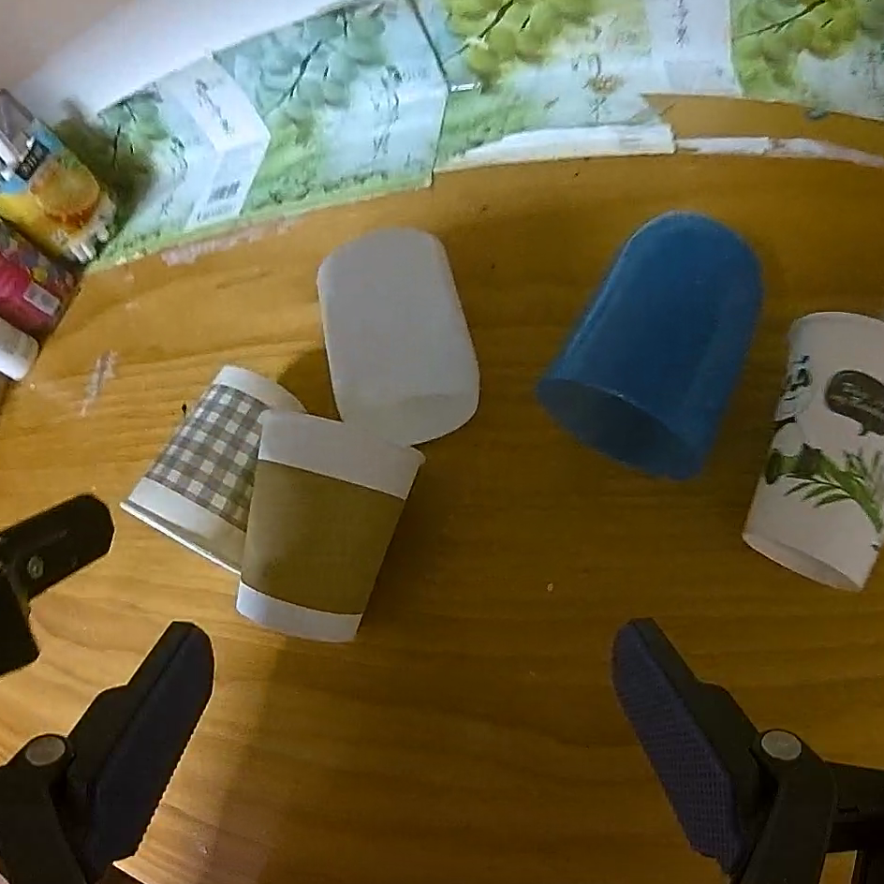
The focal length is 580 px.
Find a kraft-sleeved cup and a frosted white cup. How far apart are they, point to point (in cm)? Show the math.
Kraft-sleeved cup: pixel (330, 482), depth ≈ 21.1 cm
Frosted white cup: pixel (403, 364), depth ≈ 22.9 cm
Gap across the image ≈ 5.4 cm
Depth gap = 22.9 − 21.1 = 1.8 cm
Distance = √(gap across the image² + depth gap²) = √(5.4² + 1.8²) = 5.7 cm
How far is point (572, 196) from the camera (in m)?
0.291
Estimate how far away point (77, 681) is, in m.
0.303
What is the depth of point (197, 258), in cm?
39.0
